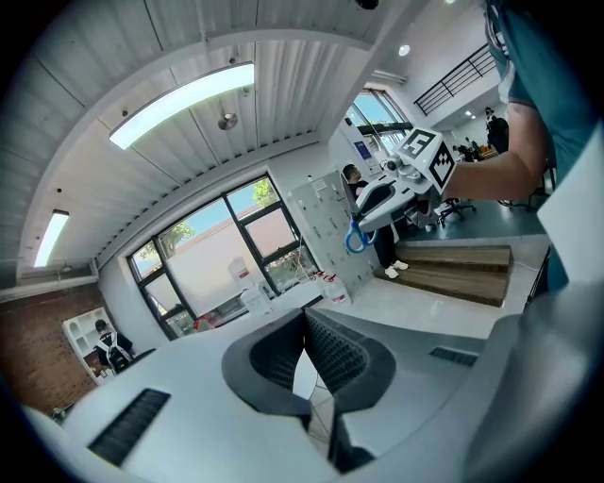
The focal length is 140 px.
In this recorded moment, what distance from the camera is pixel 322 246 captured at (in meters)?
2.39

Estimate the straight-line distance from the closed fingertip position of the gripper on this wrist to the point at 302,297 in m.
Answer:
2.87

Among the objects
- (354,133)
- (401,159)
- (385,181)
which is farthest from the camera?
(354,133)

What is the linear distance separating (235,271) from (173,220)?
6.341 feet

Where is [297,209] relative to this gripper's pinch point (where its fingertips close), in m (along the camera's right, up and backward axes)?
(-0.109, 0.546, -2.318)

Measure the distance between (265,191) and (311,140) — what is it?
64.17 inches

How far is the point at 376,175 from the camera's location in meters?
3.44

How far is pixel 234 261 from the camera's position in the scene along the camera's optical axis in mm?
2256

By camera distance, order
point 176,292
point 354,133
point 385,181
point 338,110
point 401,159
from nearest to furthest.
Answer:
point 401,159
point 385,181
point 338,110
point 176,292
point 354,133

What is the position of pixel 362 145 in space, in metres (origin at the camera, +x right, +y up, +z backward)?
(1.654, 2.596, -3.418)

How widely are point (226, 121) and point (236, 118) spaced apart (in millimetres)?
120

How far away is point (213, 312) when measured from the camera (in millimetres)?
2638

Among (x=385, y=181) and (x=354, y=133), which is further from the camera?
(x=354, y=133)

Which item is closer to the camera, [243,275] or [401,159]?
[401,159]

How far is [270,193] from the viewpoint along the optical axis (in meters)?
3.07

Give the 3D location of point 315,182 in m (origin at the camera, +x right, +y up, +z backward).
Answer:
(0.213, 0.994, -2.432)

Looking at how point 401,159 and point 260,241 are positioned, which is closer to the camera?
point 401,159

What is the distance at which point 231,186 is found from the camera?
2.75 metres

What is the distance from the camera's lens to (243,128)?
74.84 inches

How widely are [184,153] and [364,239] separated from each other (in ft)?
8.80

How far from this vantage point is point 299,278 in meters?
3.08

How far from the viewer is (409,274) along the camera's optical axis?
1.94 metres

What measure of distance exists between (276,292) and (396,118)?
790.0 centimetres

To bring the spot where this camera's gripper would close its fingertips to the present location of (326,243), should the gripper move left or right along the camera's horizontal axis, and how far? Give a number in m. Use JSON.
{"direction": "right", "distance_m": 0.375}

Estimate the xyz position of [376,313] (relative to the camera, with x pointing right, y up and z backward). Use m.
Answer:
(1.021, -1.066, -1.754)

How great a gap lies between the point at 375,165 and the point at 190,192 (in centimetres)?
446.7

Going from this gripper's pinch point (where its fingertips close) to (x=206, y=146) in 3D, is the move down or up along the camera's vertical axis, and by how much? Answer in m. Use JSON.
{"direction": "up", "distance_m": 1.516}
